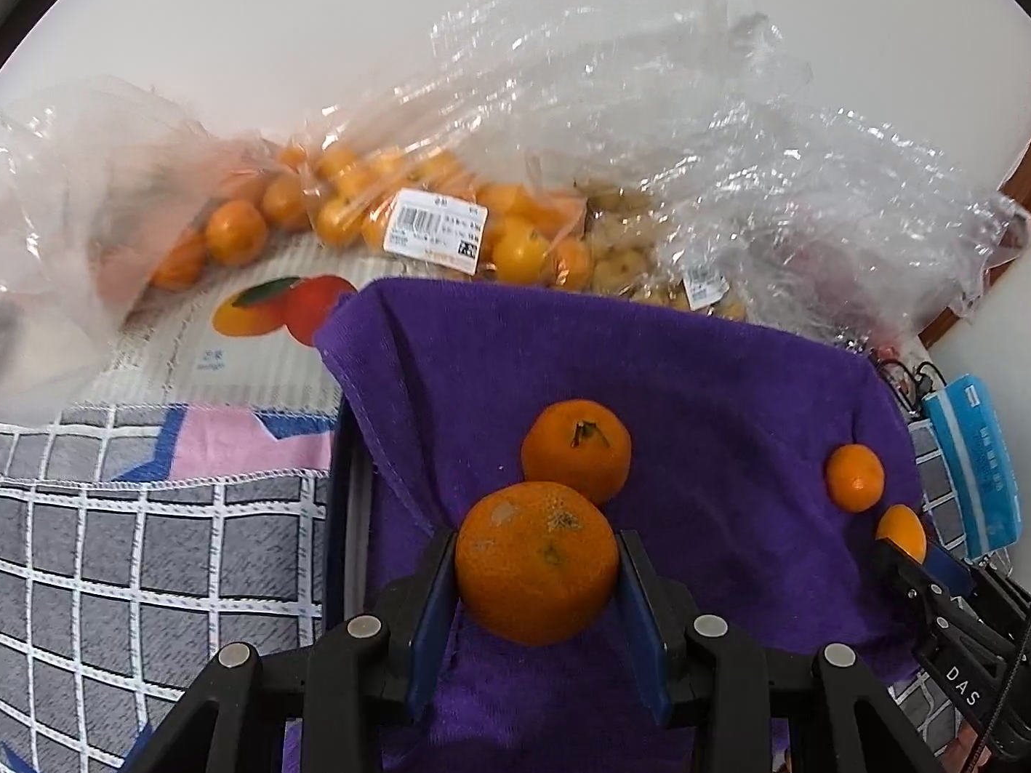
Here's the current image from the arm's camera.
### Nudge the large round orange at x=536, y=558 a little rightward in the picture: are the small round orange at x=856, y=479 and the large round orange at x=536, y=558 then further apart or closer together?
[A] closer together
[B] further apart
A

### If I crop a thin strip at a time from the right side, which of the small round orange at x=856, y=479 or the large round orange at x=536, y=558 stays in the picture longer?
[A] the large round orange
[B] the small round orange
A

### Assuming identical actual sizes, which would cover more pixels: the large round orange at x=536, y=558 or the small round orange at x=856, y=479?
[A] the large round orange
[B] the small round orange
A

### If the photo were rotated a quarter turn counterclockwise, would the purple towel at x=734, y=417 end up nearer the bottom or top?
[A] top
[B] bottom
A

